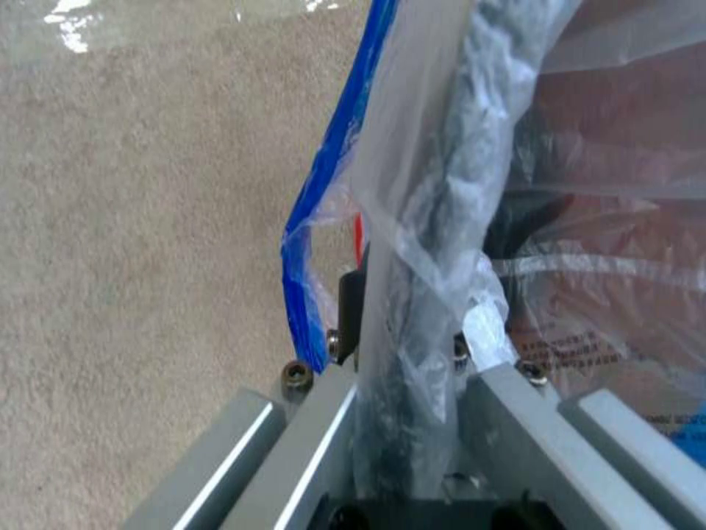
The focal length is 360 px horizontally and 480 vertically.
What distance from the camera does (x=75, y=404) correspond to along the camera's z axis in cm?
35.4

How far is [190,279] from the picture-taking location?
0.38 m

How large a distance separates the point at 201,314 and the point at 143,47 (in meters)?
0.21

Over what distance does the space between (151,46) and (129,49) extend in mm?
20

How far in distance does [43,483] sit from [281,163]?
13.17 inches

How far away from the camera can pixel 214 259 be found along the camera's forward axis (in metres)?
0.38

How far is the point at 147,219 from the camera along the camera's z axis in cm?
36.7

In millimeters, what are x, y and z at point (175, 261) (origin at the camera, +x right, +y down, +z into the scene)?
(-184, 0, 374)

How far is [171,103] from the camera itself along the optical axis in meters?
0.37

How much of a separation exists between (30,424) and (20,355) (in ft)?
0.17

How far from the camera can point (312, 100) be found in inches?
15.95

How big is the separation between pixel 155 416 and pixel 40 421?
0.10m

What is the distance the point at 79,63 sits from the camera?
34.9 centimetres

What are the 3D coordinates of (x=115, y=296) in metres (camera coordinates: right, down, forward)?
(-0.239, 0.026, 0.361)

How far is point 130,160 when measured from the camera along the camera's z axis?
36.2 cm

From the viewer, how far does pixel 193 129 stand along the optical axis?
376 mm

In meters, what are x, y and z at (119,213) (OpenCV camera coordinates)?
(-0.234, -0.036, 0.360)

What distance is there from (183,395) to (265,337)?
9.5cm
